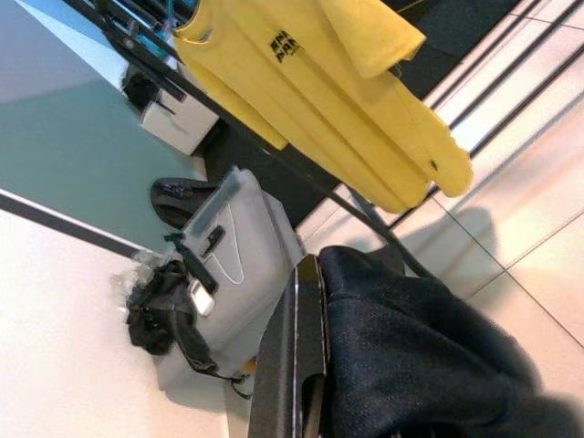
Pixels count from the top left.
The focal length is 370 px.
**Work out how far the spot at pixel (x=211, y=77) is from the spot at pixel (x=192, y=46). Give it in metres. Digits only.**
0.056

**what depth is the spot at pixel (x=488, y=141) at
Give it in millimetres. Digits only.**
938

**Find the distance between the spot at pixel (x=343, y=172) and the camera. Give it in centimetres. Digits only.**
72.7

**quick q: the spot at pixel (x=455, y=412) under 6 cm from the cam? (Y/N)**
N

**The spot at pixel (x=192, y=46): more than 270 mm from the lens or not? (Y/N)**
Y

